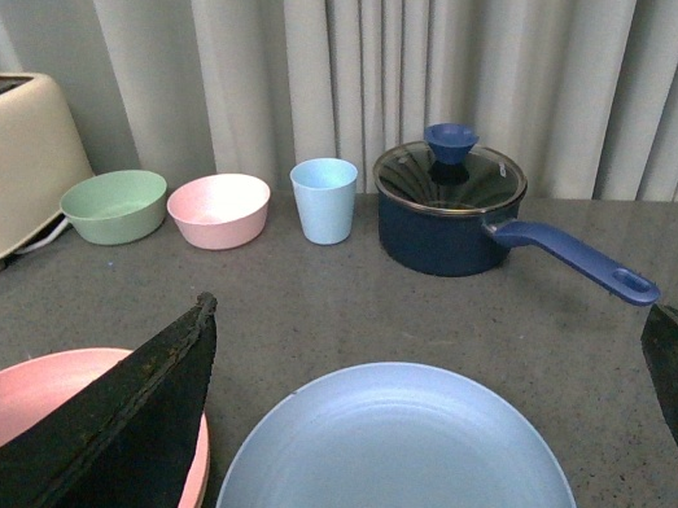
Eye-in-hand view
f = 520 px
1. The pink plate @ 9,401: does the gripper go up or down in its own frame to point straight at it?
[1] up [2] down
2
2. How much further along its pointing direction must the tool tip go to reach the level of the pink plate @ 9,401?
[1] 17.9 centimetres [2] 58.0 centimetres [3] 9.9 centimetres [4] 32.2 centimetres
1
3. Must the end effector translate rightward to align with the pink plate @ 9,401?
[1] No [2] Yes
1
